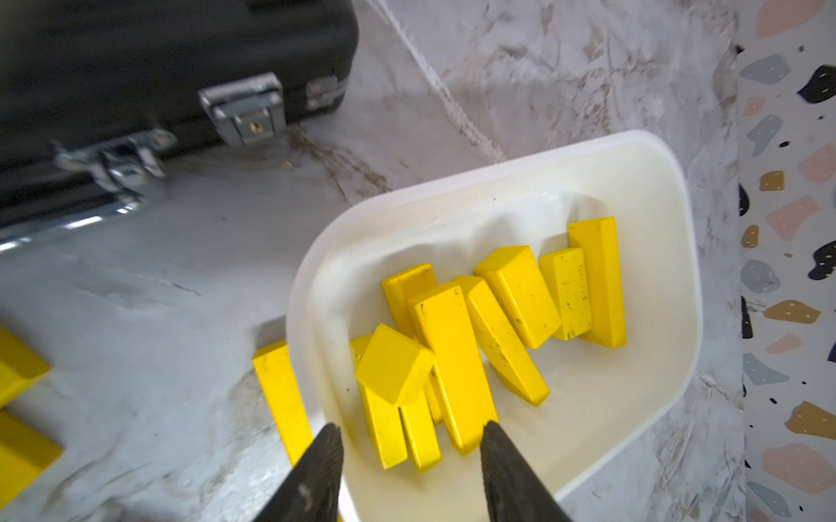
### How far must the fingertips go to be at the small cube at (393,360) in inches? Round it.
2

